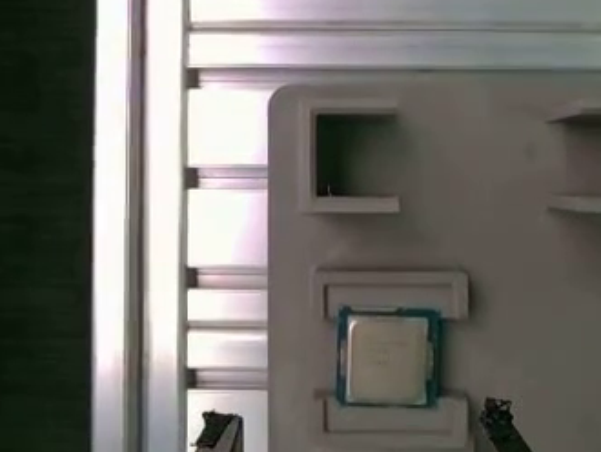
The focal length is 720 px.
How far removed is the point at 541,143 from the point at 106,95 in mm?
173

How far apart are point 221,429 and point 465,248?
164mm

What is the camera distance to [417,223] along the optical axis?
0.280 metres

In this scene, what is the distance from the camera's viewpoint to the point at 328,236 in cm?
28.3

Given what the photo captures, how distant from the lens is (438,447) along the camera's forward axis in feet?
0.937

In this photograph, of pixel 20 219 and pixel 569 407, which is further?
pixel 20 219

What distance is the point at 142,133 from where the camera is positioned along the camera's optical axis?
29.1 cm

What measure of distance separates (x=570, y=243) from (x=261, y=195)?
122mm

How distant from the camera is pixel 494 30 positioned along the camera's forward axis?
280mm

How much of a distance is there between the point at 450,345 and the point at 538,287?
0.041m

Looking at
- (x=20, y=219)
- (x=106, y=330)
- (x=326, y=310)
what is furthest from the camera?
(x=20, y=219)

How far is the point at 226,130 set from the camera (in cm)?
28.8

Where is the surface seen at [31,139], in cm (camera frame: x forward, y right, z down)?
(114.9, -42.8, -13.9)

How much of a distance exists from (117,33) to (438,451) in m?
0.207

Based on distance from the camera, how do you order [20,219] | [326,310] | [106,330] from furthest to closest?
[20,219] → [106,330] → [326,310]

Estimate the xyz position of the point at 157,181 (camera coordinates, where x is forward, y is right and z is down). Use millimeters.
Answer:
(291, -57, -18)

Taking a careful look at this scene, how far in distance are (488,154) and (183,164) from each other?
4.77 inches

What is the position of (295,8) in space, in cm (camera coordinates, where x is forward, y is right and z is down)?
(28.3, -0.2, -8.8)

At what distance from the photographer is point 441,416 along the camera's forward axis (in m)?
0.276

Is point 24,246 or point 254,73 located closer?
point 254,73

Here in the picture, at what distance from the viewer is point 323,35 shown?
0.283m

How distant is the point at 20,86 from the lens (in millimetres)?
1142

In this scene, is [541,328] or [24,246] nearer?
[541,328]
